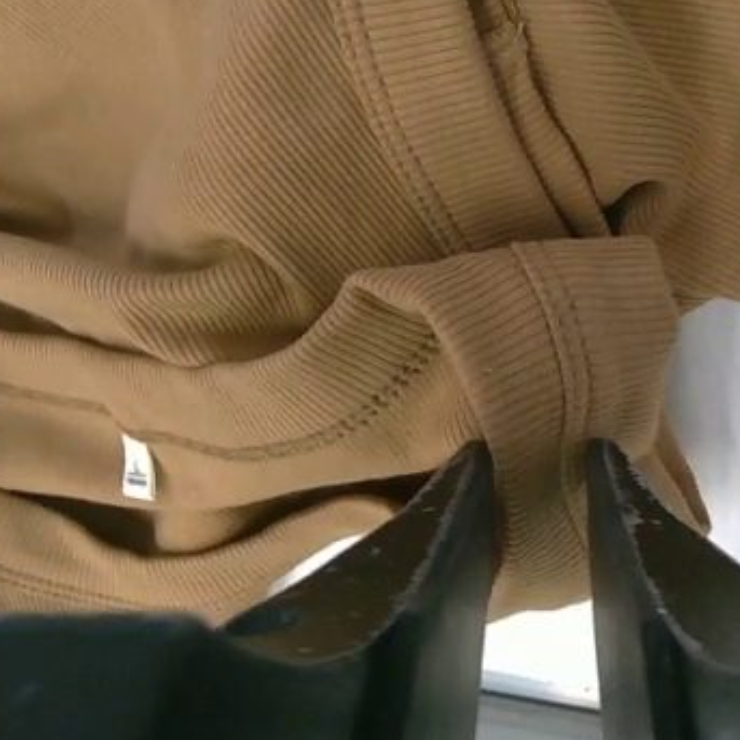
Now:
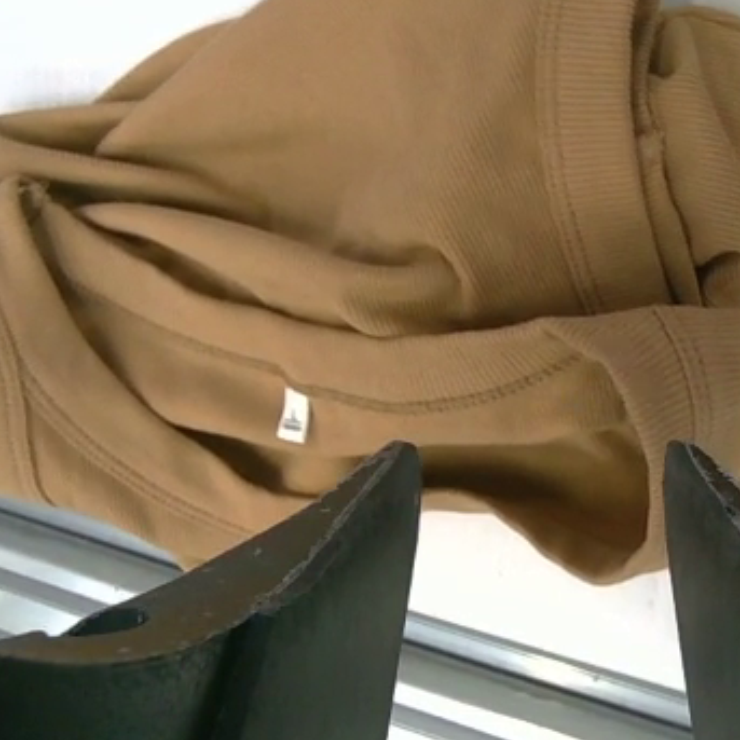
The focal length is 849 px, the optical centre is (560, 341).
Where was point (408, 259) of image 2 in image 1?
[208, 259]
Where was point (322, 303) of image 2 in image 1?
[115, 329]
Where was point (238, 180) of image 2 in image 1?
[16, 171]
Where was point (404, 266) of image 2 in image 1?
[203, 269]
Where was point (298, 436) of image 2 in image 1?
[145, 493]
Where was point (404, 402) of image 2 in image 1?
[248, 445]
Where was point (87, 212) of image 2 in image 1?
out of view
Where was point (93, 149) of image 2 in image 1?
out of view
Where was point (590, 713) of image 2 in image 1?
[581, 736]
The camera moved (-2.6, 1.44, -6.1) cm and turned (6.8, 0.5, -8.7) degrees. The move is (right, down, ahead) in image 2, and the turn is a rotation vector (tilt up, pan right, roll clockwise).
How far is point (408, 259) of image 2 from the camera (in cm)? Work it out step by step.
Same point in image 1: (208, 259)
Lens distortion: small
Without the rotation = (208, 259) rotated by (-6.8, -0.5, 8.7) degrees = (211, 307)
Shift in x = 211 - 408 = -197 px
Pixels from centre = 211 - 560 = -349 px
Depth = (focal length * move right - pixels from centre * move ahead) / shift = (849 * (-2.6) - (-349) * (-6.1)) / (-197) = (-2207.4 - 2128.9) / (-197) = -4336.3 / (-197) = 22.0 cm
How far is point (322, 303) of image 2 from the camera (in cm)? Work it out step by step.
Same point in image 1: (115, 329)
Lens distortion: small
Without the rotation = (115, 329) rotated by (-6.8, -0.5, 8.7) degrees = (105, 362)
Shift in x = 105 - 322 = -217 px
Pixels from centre = 105 - 560 = -455 px
Depth = (focal length * move right - pixels from centre * move ahead) / shift = (849 * (-2.6) - (-455) * (-6.1)) / (-217) = (-2207.4 - 2775.5) / (-217) = -4982.9 / (-217) = 23.0 cm
